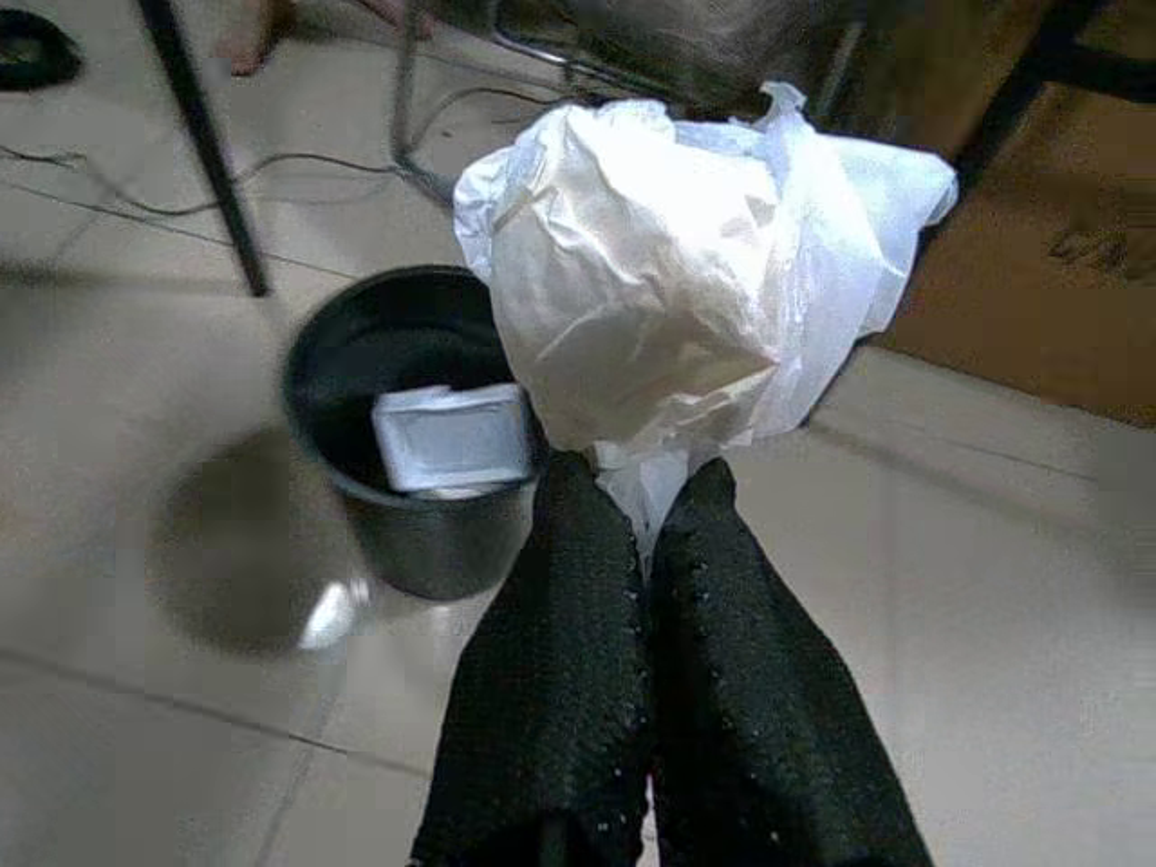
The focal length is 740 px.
Question: the crumpled white plastic bag how wide
(in centimeters) Return JSON.
Answer: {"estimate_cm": 4.8}

Question: What's the distance from my viewpoint to the crumpled white plastic bag (centimeters)? Return JSON.
Answer: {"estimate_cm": 7.5}

